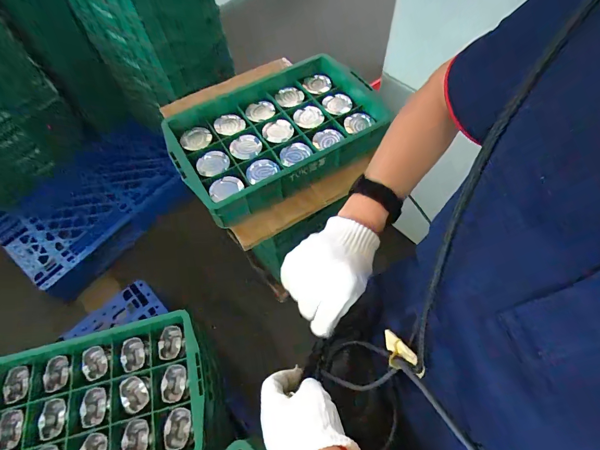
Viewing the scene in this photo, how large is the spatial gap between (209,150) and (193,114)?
11.0cm

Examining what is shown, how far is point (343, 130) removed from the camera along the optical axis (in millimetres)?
839

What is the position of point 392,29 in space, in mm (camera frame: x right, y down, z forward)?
(233, -491, 831)

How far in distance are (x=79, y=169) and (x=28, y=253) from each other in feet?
1.258

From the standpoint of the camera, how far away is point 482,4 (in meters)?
0.861

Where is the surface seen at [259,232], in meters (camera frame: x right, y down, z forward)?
(-0.093, 0.017, 0.756)

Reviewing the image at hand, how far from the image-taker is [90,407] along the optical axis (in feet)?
2.524

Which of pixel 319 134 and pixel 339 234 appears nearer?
pixel 339 234

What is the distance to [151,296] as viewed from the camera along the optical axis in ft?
4.070

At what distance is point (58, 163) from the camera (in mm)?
1345

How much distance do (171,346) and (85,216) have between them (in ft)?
2.678

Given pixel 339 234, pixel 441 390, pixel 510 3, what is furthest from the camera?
pixel 510 3

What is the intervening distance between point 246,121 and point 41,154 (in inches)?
39.45

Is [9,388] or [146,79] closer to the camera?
[9,388]

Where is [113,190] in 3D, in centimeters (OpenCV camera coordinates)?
(-80.3, -14.9, 142.5)

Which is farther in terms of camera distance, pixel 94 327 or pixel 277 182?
pixel 94 327

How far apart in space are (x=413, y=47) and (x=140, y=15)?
2.616ft

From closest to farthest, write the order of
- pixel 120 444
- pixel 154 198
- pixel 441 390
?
pixel 441 390 < pixel 120 444 < pixel 154 198

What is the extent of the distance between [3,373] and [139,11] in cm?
101.3

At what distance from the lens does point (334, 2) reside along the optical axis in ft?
3.383

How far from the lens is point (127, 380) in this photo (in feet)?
2.545

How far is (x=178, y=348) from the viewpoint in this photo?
2.696 feet

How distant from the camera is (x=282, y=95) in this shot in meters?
0.882
